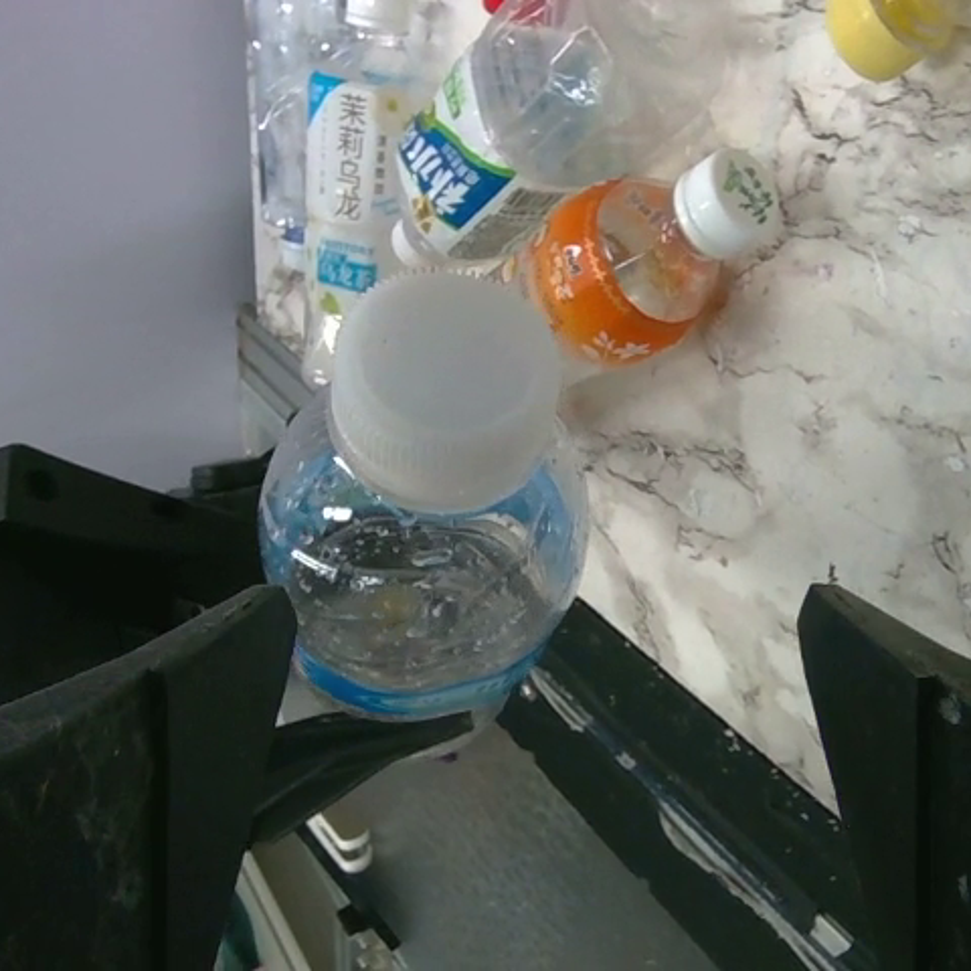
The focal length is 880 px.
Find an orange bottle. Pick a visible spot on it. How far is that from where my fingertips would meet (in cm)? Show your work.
Where the fingertips would meet: pixel (540, 600), depth ≈ 14.9 cm
Orange bottle: pixel (620, 268), depth ≈ 29.2 cm
Forward = object depth - fingertip depth = 29.2 - 14.9 = 14.3 cm
Right of the fingertips ≈ 2.0 cm
Down from the fingertips ≈ -9.3 cm
Distance = √(forward² + right² + down²) = √(14.3² + 2.0² + (-9.3)²) = 17.2 cm
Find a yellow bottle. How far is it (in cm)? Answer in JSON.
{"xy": [893, 41], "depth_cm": 22.6}
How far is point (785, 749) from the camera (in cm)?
35.3
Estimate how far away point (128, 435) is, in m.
0.769
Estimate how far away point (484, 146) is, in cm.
32.1
